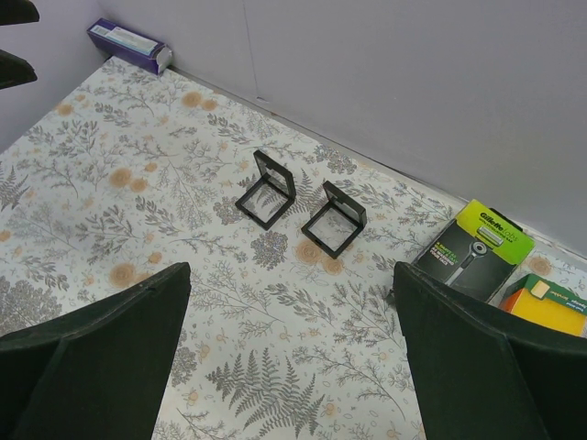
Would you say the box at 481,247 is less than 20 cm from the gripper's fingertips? no
